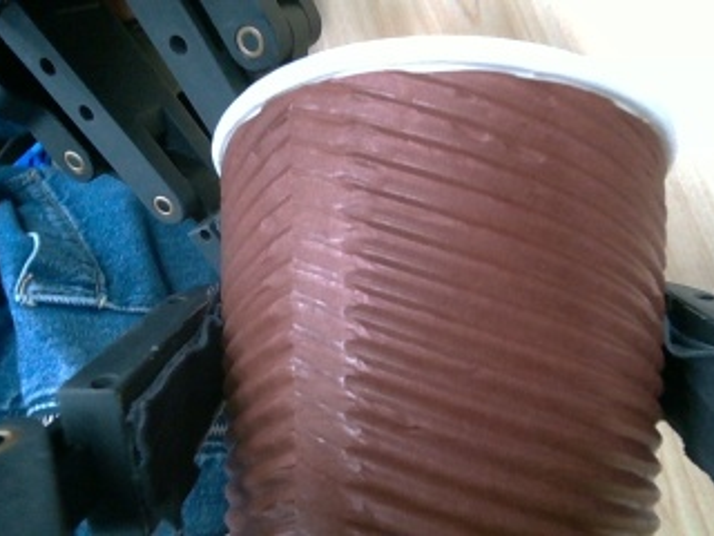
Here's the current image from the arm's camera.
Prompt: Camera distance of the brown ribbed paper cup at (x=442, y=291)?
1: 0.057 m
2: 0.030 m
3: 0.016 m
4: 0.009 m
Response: 1

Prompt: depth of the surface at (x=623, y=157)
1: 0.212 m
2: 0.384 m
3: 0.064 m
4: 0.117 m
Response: 3

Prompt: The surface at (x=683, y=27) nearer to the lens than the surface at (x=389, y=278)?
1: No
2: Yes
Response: 1

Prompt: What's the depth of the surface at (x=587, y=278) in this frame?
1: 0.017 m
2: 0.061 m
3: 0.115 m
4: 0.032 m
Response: 2

